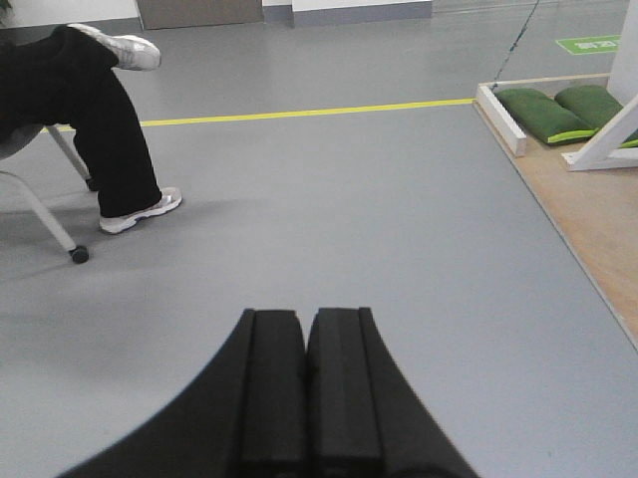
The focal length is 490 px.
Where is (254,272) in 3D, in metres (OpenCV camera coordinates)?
(-0.158, 0.172, 1.506)

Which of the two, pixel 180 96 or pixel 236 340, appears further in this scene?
pixel 180 96

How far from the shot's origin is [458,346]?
1.21 metres

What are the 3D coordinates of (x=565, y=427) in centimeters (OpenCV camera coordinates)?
(52.9, 43.4, 101.8)

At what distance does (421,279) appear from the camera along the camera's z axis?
1412 millimetres

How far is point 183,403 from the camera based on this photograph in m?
0.10

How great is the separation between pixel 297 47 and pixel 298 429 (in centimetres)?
338.3

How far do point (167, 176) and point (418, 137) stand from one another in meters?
1.06

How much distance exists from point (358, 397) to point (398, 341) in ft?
3.92

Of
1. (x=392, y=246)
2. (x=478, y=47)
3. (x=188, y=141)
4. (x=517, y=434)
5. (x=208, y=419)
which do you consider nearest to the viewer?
(x=208, y=419)

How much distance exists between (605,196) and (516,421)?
913 millimetres

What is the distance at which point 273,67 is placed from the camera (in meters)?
3.01

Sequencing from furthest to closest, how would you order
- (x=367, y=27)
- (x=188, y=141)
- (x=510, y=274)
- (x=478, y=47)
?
(x=367, y=27), (x=478, y=47), (x=188, y=141), (x=510, y=274)

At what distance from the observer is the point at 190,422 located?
9.0cm

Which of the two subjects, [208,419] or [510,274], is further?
[510,274]

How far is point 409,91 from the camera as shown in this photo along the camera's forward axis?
252.5 centimetres

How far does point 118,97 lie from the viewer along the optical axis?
1.52m

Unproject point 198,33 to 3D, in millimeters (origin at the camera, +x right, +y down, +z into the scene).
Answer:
(-813, -1380, 3759)

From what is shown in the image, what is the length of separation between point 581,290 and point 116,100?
56.34 inches

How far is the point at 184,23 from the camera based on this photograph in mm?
3960

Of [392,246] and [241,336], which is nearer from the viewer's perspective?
[241,336]

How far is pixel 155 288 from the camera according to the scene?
4.911 feet

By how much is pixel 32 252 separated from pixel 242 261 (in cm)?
75.6
